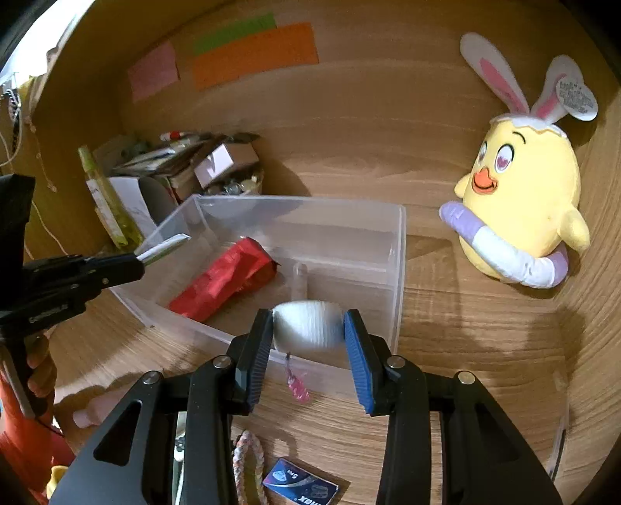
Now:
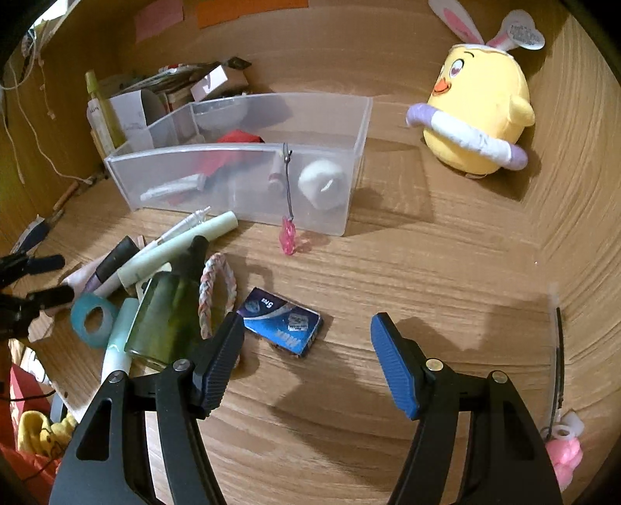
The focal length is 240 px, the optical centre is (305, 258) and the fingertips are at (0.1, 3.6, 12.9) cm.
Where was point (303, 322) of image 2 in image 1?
[324, 491]
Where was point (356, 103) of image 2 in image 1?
[388, 212]
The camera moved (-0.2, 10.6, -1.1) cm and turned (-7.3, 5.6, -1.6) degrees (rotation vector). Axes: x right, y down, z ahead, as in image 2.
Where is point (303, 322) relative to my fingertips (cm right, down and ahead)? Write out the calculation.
In image 1: (324, 491)
Lens distortion: too large to triangulate
Depth: about 13.4 cm
Right of the camera = (x - centre x) * depth / focal length = (303 - 305) * 13.4 / 240 = -0.1 cm
Down from the camera = (y - centre y) * depth / focal length = (322 - 258) * 13.4 / 240 = 3.6 cm
Offset = (right, down, depth) - fingertips = (-0.1, 3.6, 13.4) - (0.1, 3.6, 12.9) = (-0.2, 0.0, 0.5) cm
Between the fingers? yes
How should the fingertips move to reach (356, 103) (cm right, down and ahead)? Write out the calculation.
In image 1: (388, 212)
Lens distortion: too large to triangulate
Depth: about 22.5 cm
Right of the camera: about 5.7 cm
Down from the camera: about -17.5 cm
Offset = (right, down, depth) - fingertips = (5.7, -17.5, 22.5) - (0.1, 3.6, 12.9) = (5.6, -21.1, 9.6) cm
Between the fingers? no
